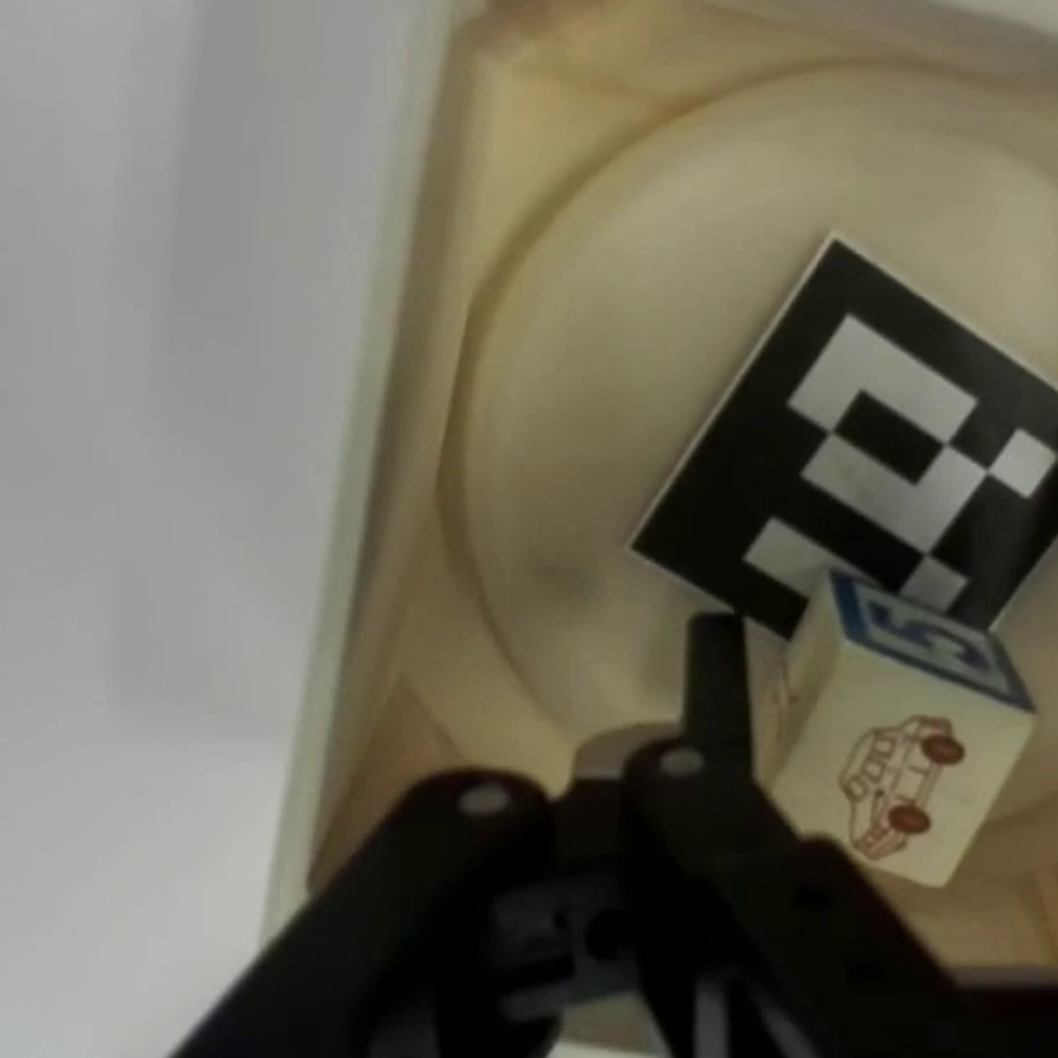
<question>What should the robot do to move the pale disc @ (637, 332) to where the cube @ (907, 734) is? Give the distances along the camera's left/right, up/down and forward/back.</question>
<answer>Right: 1.4 inches, down: 2.1 inches, back: 0.5 inches.</answer>
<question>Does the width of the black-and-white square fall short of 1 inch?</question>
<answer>No.</answer>
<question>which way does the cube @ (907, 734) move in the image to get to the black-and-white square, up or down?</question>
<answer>Up.</answer>
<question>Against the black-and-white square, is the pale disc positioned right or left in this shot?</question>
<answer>Left.</answer>
